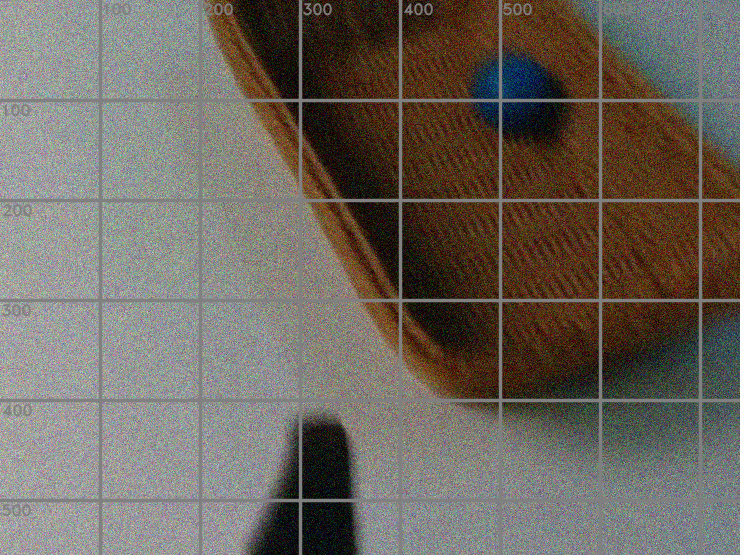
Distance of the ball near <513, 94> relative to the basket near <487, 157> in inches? around 1.5 in
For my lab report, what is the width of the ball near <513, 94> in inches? around 2.2 in
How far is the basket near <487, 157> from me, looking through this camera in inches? around 21.4 in
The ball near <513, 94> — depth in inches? around 20.9 in
